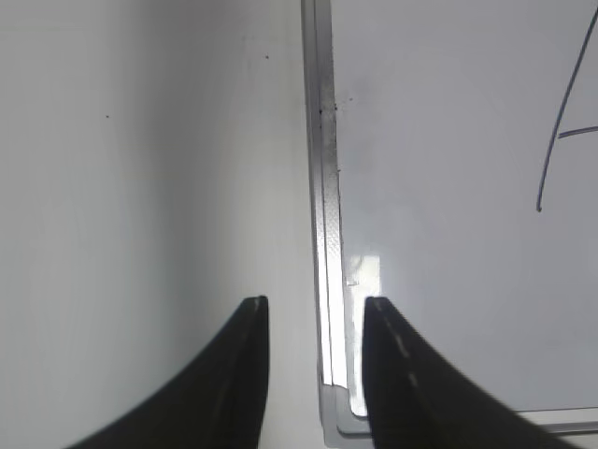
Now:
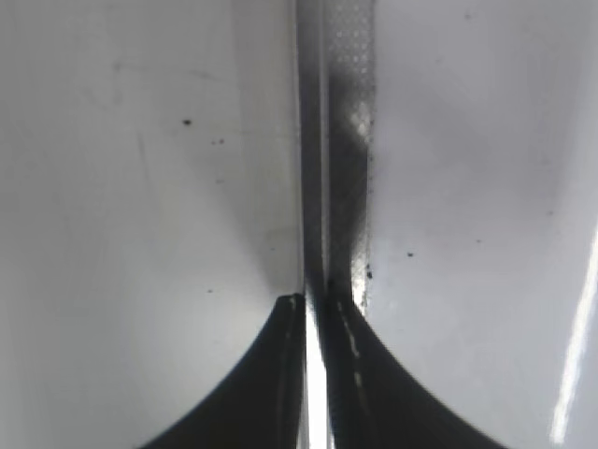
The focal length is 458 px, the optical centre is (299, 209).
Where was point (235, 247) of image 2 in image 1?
[282, 108]
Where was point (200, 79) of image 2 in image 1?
[272, 39]
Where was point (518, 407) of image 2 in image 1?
[410, 188]
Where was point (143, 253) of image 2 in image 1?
[245, 110]
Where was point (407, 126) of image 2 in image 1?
[348, 55]
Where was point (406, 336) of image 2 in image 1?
[355, 148]
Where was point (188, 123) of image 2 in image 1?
[266, 56]
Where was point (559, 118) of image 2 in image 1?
[405, 52]
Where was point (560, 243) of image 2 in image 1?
[415, 105]
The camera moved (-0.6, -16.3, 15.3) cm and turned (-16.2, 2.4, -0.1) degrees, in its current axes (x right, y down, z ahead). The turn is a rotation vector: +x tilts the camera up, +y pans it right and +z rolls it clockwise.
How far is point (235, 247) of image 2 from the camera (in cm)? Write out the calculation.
Same point in image 1: (282, 108)
Lens distortion: small
Without the rotation = (282, 108) rotated by (16.2, -2.4, 0.1) degrees = (260, -42)
Shift in y = -42 − 247 = -289 px
Pixels from centre = -42 − 209 = -251 px
Depth = (focal length × move down − pixels from centre × move ahead) / shift = (458 × (-16.3) − (-251) × 15.3) / (-289) = (-7465.4 − (-3840.3)) / (-289) = -3625.1 / (-289) = 12.5 cm
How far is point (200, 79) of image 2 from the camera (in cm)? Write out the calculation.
Same point in image 1: (272, 39)
Lens distortion: small
Without the rotation = (272, 39) rotated by (16.2, -2.4, 0.1) degrees = (247, -132)
Shift in y = -132 − 79 = -211 px
Pixels from centre = -132 − 209 = -341 px
Depth = (focal length × move down − pixels from centre × move ahead) / shift = (458 × (-16.3) − (-341) × 15.3) / (-211) = (-7465.4 − (-5217.3)) / (-211) = -2248.1 / (-211) = 10.7 cm
